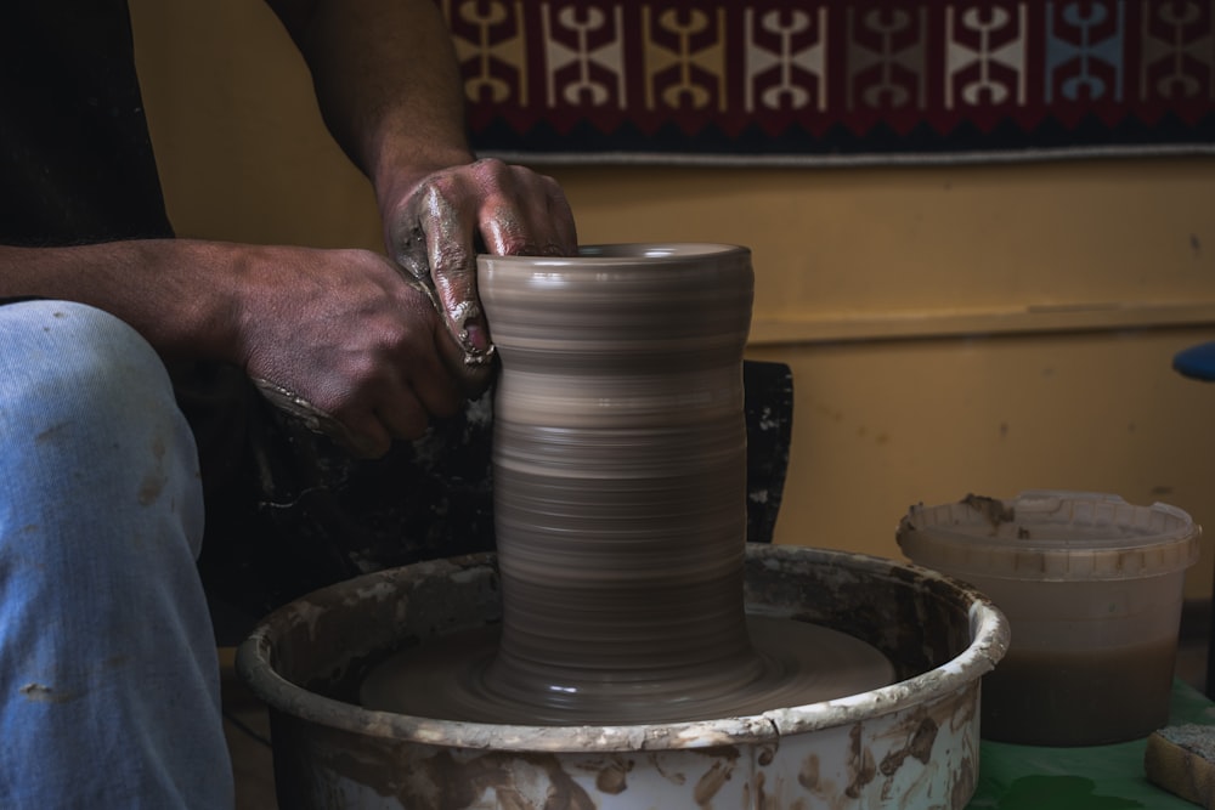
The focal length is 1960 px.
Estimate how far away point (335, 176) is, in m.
1.547
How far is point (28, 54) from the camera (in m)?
1.127
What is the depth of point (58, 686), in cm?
74.9
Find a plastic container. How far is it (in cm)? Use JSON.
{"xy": [1069, 607], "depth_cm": 110.4}
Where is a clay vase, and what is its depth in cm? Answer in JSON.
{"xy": [620, 477], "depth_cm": 92.2}
